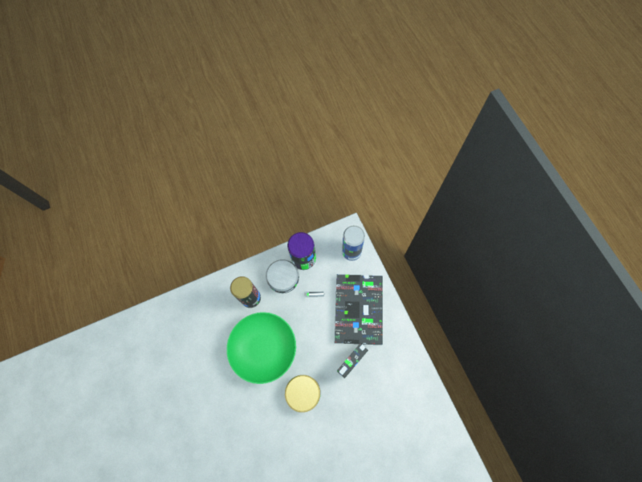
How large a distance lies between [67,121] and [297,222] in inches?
54.86

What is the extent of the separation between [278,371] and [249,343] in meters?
0.103

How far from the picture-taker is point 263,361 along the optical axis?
42.32 inches

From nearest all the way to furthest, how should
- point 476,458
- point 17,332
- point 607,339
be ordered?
point 607,339 < point 476,458 < point 17,332

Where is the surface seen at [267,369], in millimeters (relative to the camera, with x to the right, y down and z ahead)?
(-132, 318, 1064)

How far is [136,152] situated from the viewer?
2.260m

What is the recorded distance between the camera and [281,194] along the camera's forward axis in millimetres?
2159

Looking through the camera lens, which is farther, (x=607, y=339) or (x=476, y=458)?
(x=476, y=458)

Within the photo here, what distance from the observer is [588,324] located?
914 mm

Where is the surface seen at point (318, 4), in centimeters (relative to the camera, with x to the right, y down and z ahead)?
(-1.7, -140.1, 255.5)

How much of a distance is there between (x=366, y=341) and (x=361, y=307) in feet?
0.284

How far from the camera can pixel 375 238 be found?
6.790 ft

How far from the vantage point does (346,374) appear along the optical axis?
3.259 feet

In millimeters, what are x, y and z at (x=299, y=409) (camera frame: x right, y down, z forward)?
(-50, 393, 1007)

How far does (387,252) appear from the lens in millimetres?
2045

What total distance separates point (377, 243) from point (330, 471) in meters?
1.210

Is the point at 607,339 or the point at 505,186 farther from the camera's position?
the point at 505,186

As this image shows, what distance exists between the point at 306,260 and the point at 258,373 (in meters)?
0.300

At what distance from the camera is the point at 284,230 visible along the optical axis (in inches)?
82.45

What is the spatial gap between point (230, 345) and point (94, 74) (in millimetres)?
2102

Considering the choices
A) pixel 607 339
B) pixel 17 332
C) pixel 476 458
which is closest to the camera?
pixel 607 339

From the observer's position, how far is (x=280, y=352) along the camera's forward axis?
108.1 centimetres

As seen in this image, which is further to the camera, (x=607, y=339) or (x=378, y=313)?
(x=378, y=313)
